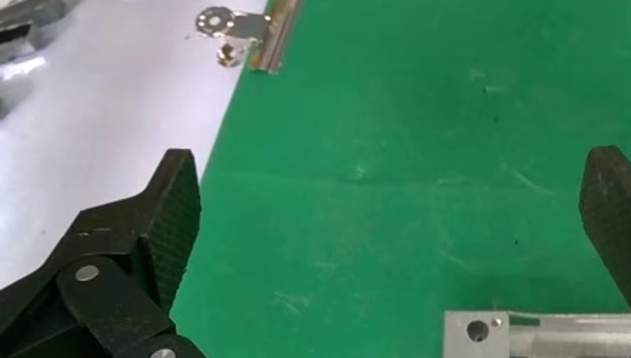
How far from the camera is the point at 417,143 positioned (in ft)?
1.034

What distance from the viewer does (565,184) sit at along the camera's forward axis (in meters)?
0.280

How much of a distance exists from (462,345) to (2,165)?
0.478 m

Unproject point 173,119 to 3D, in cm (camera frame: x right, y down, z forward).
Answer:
(-12.2, -5.2, 54.5)

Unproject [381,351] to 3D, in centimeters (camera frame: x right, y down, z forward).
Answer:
(2.8, 7.2, 26.6)

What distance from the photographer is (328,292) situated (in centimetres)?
28.7

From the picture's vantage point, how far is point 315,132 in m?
0.339

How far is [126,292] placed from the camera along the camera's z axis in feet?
0.348

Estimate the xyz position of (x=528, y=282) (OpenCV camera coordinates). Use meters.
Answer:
(0.090, 0.044, 0.262)

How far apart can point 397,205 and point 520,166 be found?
6.1 cm

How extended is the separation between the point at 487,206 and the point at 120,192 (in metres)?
0.333

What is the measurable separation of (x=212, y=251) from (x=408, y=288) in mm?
101

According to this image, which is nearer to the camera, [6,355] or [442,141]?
[6,355]

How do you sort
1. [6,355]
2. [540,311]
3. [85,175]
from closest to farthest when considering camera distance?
1. [6,355]
2. [540,311]
3. [85,175]

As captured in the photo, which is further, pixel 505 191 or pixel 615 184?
pixel 505 191

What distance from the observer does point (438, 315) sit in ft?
0.875

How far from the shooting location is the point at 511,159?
11.60 inches

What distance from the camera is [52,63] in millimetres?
637

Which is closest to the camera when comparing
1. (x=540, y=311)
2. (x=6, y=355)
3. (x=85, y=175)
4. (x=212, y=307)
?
(x=6, y=355)

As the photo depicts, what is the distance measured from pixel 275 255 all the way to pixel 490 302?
0.337 feet

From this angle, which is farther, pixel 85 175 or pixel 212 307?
pixel 85 175

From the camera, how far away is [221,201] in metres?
0.332

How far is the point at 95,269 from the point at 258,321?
0.185m
